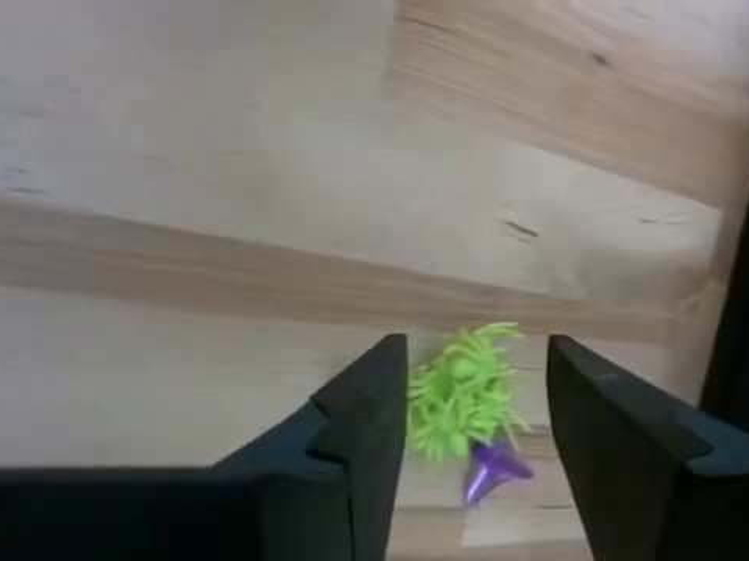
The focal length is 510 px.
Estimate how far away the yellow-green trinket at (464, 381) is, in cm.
16.6
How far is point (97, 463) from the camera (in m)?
0.121
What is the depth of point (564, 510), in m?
0.179
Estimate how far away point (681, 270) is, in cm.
18.4
